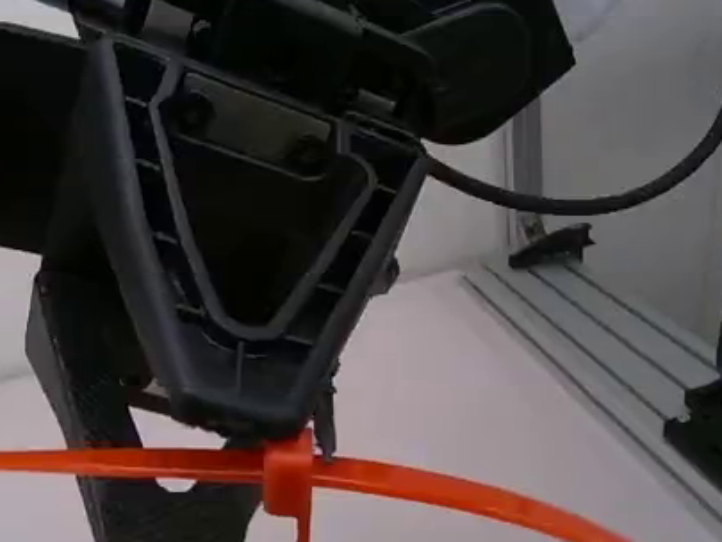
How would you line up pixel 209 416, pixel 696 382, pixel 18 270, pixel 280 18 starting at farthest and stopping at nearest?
pixel 18 270 → pixel 696 382 → pixel 280 18 → pixel 209 416

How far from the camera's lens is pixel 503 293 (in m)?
0.865

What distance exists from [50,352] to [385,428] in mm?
582

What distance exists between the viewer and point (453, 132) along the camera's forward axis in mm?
234

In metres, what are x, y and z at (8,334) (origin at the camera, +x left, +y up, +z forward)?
(0.465, -0.082, 0.875)

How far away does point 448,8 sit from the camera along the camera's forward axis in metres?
0.227

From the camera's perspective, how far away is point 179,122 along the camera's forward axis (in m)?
0.127

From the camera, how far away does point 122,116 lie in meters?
0.112

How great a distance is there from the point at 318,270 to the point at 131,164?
33mm

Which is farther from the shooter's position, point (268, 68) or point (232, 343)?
point (268, 68)

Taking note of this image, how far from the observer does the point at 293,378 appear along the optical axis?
0.088 metres

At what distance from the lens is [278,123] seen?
0.134 metres

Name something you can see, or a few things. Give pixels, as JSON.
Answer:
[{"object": "strip", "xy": [569, 532]}]

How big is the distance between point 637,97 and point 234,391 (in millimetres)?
1001

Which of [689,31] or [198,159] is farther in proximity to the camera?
[689,31]

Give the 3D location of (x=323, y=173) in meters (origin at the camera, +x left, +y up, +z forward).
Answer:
(0.007, 0.018, 0.134)

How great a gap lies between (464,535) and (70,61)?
486 mm

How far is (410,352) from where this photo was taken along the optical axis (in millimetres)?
811
